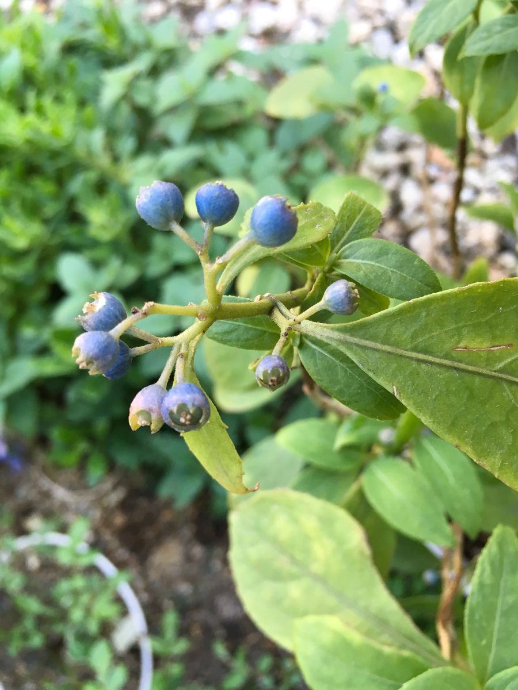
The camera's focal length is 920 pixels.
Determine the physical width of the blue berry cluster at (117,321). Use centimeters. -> 3.6cm wide.
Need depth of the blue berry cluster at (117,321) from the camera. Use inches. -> Its depth is about 5.2in.
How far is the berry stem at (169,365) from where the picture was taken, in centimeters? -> I'd say 12.9cm.
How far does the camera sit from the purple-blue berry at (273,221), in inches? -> Somewhere near 5.0in.
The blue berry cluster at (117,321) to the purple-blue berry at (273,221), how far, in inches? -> Estimated: 1.0in.
